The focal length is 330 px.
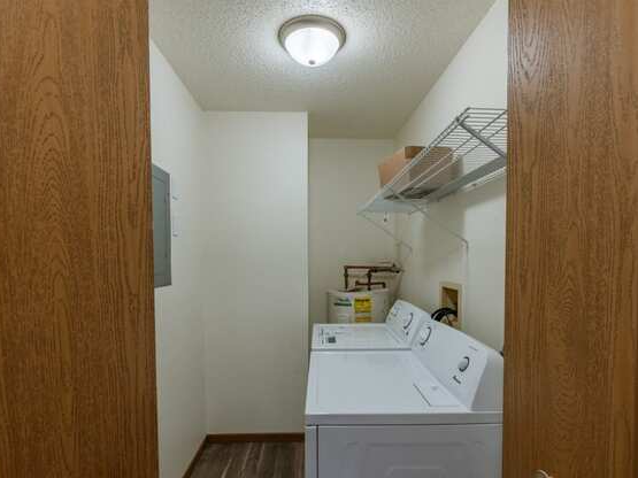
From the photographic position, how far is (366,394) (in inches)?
50.6

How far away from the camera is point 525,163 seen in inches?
28.3

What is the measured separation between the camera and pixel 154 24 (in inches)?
61.9

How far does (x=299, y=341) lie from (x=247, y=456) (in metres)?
0.86

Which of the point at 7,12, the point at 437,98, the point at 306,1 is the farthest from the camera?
the point at 437,98

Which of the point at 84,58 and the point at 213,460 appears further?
the point at 213,460

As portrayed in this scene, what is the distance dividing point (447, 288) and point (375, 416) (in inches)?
39.8

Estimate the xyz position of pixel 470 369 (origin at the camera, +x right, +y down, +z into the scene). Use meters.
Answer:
(0.56, 0.48, 1.22)

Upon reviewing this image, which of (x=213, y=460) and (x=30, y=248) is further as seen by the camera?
(x=213, y=460)

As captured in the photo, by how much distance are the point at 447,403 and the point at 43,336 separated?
1.20 m

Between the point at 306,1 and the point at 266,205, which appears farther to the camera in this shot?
the point at 266,205

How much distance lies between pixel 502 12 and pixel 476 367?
1383mm

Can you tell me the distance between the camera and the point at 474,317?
1.59 metres

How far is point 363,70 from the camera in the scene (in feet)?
6.30

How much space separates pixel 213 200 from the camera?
2.54m

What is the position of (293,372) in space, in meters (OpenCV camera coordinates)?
(-0.19, 1.03, 2.57)

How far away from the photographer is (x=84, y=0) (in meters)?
0.63

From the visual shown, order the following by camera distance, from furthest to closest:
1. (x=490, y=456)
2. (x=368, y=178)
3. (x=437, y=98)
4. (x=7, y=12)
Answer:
(x=368, y=178)
(x=437, y=98)
(x=490, y=456)
(x=7, y=12)

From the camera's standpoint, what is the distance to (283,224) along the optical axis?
2.55 m

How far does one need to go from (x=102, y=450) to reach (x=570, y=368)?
35.0 inches

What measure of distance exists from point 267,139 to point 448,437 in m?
2.17

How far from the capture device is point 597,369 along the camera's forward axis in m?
0.51

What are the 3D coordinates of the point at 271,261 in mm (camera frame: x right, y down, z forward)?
(-356, 171, 2550)
